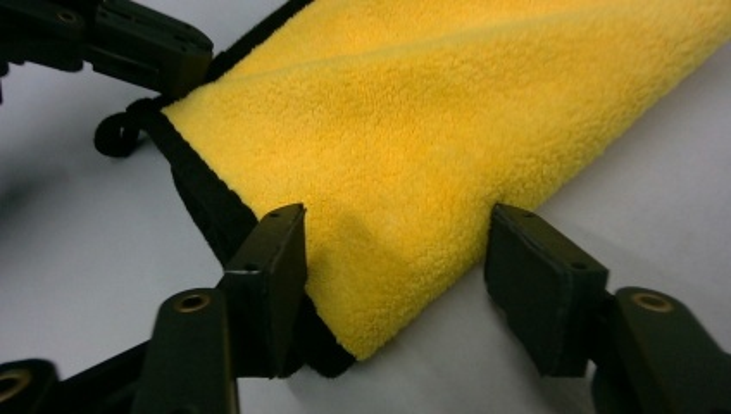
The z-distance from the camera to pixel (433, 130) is 100 millimetres.
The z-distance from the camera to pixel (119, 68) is 148 millimetres.
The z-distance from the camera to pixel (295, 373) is 113 millimetres.
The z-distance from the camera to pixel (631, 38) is 90 millimetres.
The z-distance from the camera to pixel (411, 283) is 87 millimetres.
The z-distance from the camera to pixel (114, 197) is 176 millimetres.
